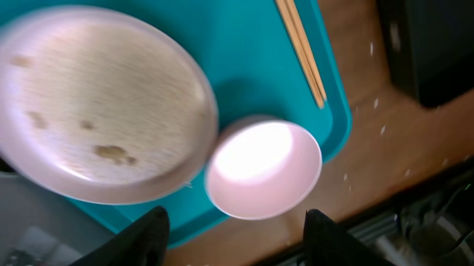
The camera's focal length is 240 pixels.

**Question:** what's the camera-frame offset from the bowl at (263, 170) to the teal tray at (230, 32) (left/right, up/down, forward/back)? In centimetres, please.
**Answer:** 3.7 cm left, then 13.0 cm up, then 6.9 cm back

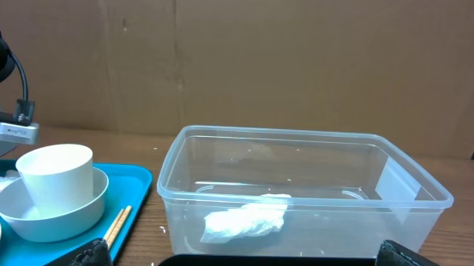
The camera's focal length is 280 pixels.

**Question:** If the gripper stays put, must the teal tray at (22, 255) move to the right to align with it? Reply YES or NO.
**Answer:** YES

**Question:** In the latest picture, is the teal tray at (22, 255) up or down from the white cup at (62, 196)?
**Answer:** down

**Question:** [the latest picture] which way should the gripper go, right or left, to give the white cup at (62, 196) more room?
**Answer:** right

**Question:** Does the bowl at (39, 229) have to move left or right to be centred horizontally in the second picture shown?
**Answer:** right

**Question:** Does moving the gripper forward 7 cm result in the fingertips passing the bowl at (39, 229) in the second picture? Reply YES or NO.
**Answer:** NO

